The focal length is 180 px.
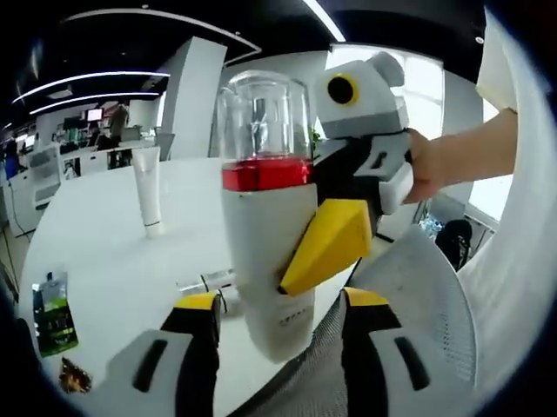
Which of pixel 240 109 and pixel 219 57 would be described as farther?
pixel 219 57

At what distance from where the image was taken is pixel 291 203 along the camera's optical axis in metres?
0.072

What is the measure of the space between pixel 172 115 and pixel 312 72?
2.195 m

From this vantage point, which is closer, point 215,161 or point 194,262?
point 194,262

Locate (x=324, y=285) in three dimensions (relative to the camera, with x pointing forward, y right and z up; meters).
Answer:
(0.299, 0.075, -0.135)

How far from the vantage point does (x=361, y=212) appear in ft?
0.228

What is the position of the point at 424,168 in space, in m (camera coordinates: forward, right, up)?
(0.131, 0.135, 0.038)

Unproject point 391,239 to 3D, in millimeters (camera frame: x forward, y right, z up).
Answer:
(2078, 1438, -401)

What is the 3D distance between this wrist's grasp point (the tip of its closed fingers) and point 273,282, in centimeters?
5.4

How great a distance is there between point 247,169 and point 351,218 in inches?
1.73

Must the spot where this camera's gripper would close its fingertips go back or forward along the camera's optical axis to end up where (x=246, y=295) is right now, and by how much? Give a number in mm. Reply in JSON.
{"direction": "back", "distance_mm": 45}

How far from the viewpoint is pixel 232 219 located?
2.91 inches

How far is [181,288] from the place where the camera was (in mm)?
206

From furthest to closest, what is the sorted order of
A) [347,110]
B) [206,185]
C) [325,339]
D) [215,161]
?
[215,161], [206,185], [325,339], [347,110]

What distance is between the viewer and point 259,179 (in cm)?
6.7

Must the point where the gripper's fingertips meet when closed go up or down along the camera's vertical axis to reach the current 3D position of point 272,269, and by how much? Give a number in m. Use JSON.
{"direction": "up", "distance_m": 0.025}

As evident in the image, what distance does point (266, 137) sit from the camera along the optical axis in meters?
0.067

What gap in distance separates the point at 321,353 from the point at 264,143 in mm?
239

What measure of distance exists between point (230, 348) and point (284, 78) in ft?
0.821

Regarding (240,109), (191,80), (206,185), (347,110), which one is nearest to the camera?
(240,109)

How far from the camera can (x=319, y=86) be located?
0.410 feet

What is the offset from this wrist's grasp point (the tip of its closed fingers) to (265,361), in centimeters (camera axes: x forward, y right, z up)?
(3.3, -1.6, -12.7)

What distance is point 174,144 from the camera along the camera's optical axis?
2302mm

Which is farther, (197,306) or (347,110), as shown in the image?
(347,110)

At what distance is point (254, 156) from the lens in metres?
0.068

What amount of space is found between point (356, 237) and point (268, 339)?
0.070 meters

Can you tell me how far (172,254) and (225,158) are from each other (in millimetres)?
301
